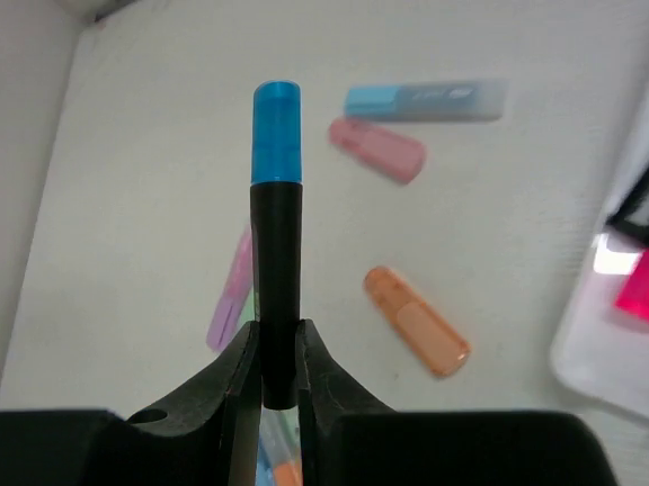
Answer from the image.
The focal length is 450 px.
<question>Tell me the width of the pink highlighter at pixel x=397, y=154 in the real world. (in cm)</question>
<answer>~2.8 cm.</answer>
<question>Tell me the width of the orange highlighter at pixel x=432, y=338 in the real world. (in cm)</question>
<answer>~2.5 cm.</answer>
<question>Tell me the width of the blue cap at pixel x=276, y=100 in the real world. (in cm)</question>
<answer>~1.4 cm.</answer>
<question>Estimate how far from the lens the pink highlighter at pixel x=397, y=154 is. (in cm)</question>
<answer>~31.7 cm.</answer>
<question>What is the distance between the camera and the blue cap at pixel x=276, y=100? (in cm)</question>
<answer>~13.4 cm.</answer>
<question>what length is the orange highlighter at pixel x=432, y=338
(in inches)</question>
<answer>~3.4 in.</answer>
